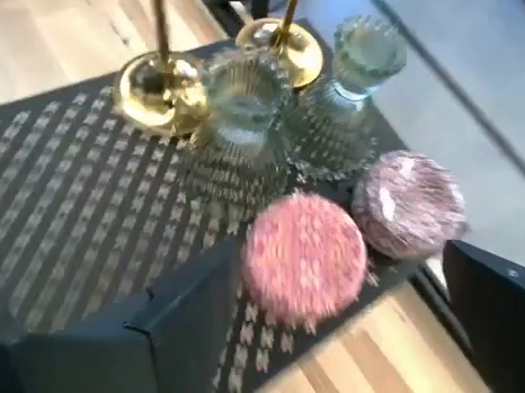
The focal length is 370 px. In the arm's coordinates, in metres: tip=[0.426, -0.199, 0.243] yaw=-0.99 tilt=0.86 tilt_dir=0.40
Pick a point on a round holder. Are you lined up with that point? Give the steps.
Round holder: pixel (161, 98)
Where the gripper would land if lowered vertically: (306, 299)
Gap right in the image ≈ -0.090 m
Gap up in the image ≈ 0.122 m
Image right, in the arm's axes = (cos(yaw), sin(yaw)) = (cos(-0.99), sin(-0.99)) = (0.549, -0.836)
Image up, in the arm's axes = (-sin(yaw), cos(yaw)) = (0.836, 0.549)
Move = gap right · image right + gap up · image up = -0.090 · (0.549, -0.836) + 0.122 · (0.836, 0.549) = (0.053, 0.142) m
New position = tip + move = (0.426, -0.199) + (0.053, 0.142) = (0.479, -0.057) m
Length of the move = √(0.053² + 0.142²) = 0.152 m
Lined up (within 0.02 m)? 0.152 ≥ 0.02, so no
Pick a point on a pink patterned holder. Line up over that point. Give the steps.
Pink patterned holder: pixel (303, 252)
Where the gripper would land if lowered vertically: (306, 299)
Gap right in the image ≈ -0.002 m
Gap up in the image ≈ 0.021 m
Image right, in the arm's axes = (cos(yaw), sin(yaw)) = (cos(-0.99), sin(-0.99)) = (0.549, -0.836)
Image up, in the arm's axes = (-sin(yaw), cos(yaw)) = (0.836, 0.549)
Move = gap right · image right + gap up · image up = -0.002 · (0.549, -0.836) + 0.021 · (0.836, 0.549) = (0.016, 0.013) m
New position = tip + move = (0.426, -0.199) + (0.016, 0.013) = (0.442, -0.186) m
Length of the move = √(0.016² + 0.013²) = 0.021 m
Lined up before moving (within 0.02 m)? 0.021 ≥ 0.02, so no
